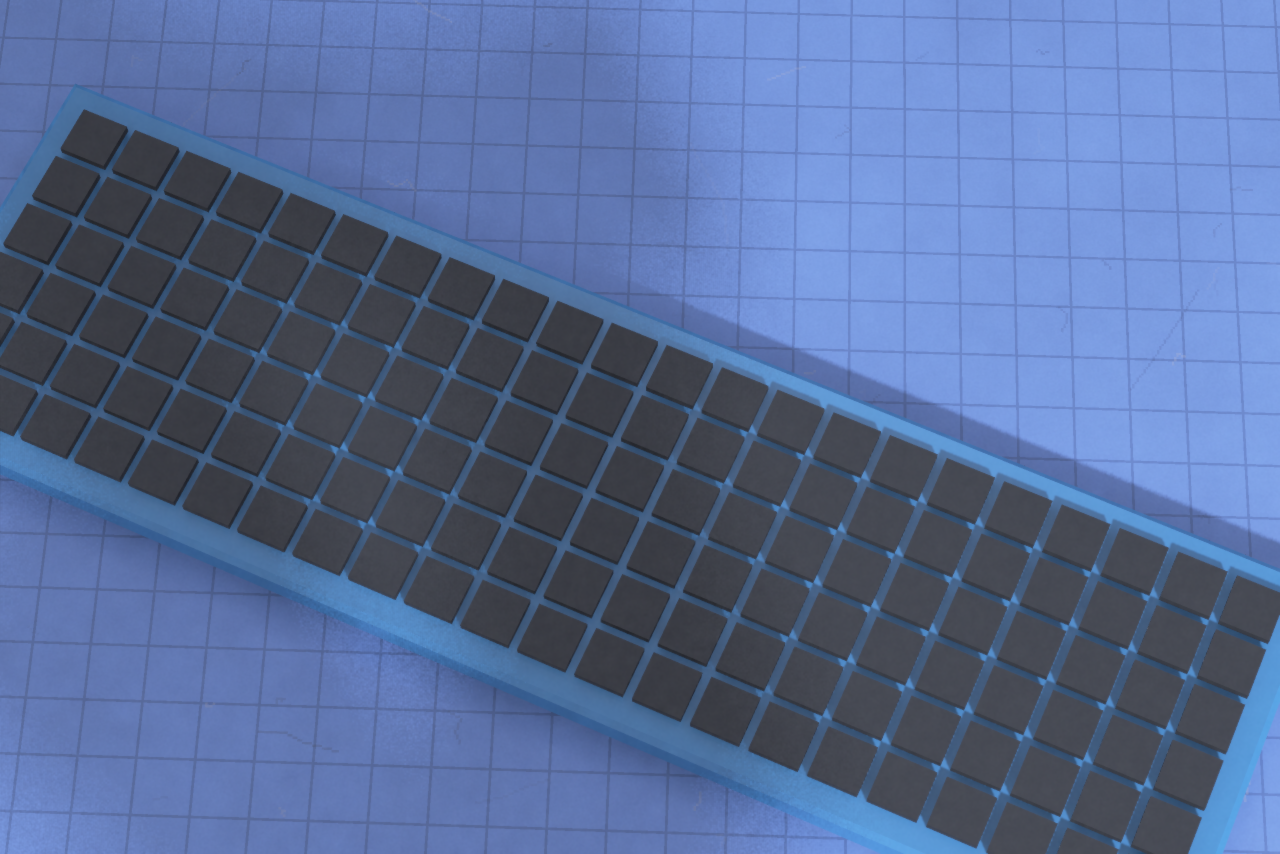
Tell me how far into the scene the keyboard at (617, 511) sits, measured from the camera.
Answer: About 88.5 cm.
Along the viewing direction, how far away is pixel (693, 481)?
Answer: About 88.9 cm.
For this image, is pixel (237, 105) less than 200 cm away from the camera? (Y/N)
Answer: Y.
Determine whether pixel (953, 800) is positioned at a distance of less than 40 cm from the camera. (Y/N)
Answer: N.
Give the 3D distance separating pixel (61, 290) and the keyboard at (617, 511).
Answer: About 19.3 cm.
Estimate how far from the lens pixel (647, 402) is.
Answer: About 90.0 cm.
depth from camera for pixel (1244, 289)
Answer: About 93.3 cm.
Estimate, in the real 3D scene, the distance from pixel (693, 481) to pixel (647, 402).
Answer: About 3.0 cm.
